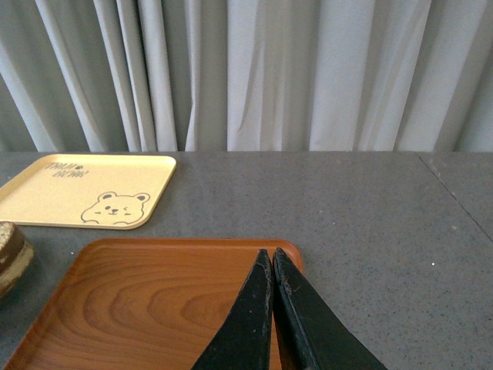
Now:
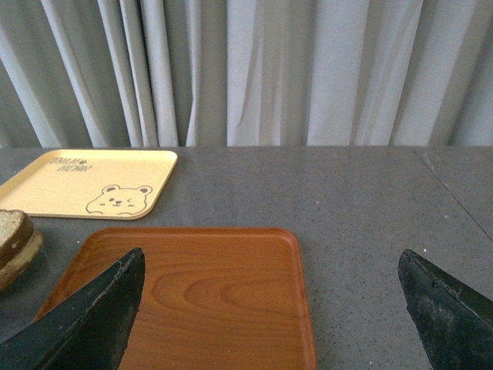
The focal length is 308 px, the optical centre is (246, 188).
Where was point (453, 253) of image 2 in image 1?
[462, 267]
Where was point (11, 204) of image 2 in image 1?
[4, 212]
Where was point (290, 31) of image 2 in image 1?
[292, 34]
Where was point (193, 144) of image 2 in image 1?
[193, 149]
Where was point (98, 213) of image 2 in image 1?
[94, 223]
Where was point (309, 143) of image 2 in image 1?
[311, 149]
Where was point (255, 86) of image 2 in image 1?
[256, 90]
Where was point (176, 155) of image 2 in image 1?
[174, 160]
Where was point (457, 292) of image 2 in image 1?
on the gripper
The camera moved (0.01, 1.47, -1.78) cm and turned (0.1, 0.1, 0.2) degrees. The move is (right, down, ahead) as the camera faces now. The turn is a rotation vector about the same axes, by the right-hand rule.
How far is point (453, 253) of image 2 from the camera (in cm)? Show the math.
Same point in image 1: (462, 267)
Lens distortion: small
Corrected for the turn = (462, 267) rotated by (-0.1, -0.1, -0.2) degrees = (462, 267)
Shift in y = 267 − 253 = 14 px
Pixels from centre = 267 − 188 = 79 px
Depth = (focal length × move down − pixels from centre × move ahead) ÷ shift = (308 × 1.47 − 79 × (-1.78)) ÷ 14 = (452.76 − (-140.62)) ÷ 14 = 593.38 ÷ 14 = 42.4 cm
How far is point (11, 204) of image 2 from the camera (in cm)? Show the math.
Same point in image 1: (4, 212)
Lens distortion: small
Corrected for the turn = (4, 212) rotated by (-0.1, -0.1, -0.2) degrees = (3, 213)
Shift in y = 213 − 204 = 9 px, too small to triangulate
Estimated depth ≈ 53.6 cm
